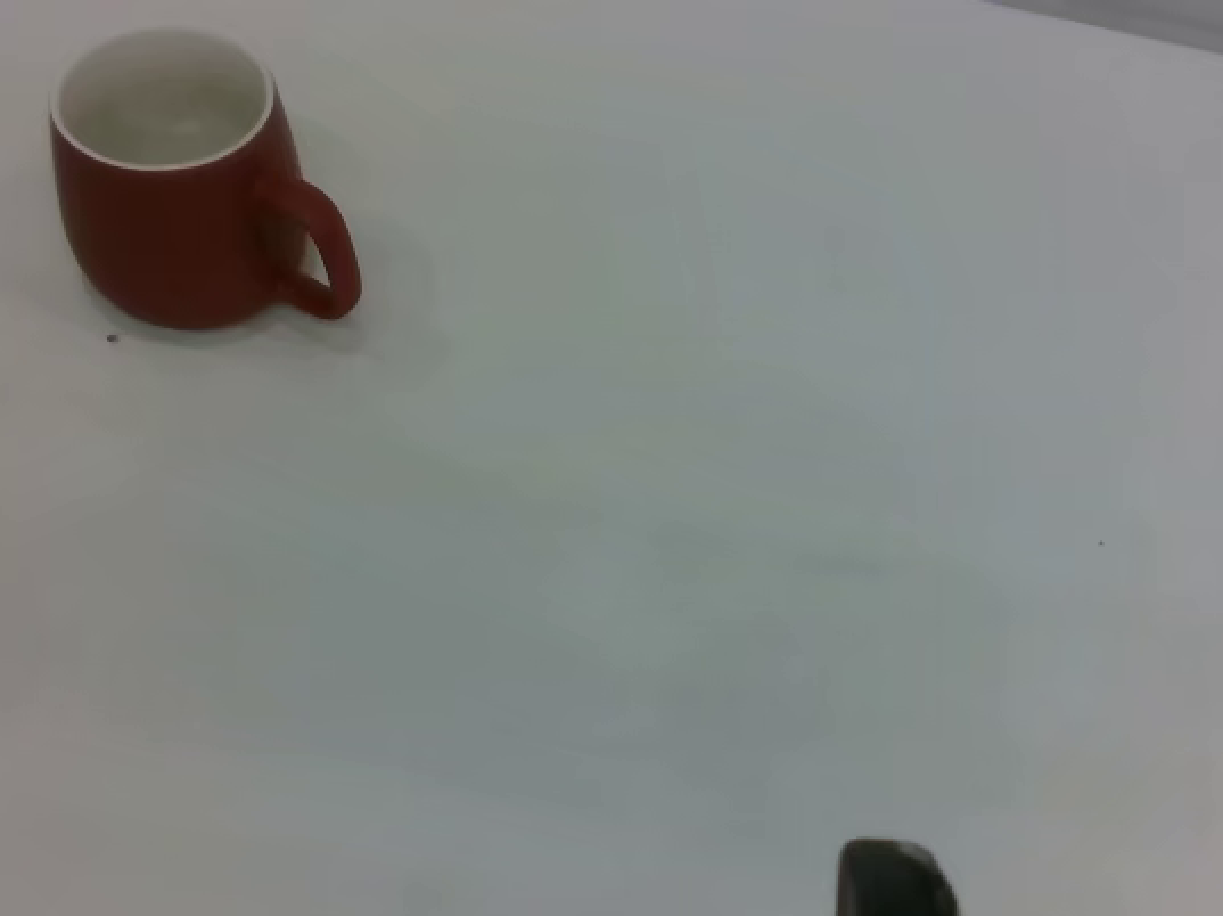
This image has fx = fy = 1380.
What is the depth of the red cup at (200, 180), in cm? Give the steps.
Physical size ≈ 9.2 cm
Opposite edges: (61, 204), (299, 164)
Size in the image = √((299 − 61)² + (204 − 164)²) = 241 px
Depth = focal length × physical size / size in the image = 1380 × 9.2 / 241 = 52.7 cm
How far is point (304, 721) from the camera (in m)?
0.500
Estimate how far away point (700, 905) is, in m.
0.478
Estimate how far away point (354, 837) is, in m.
0.480
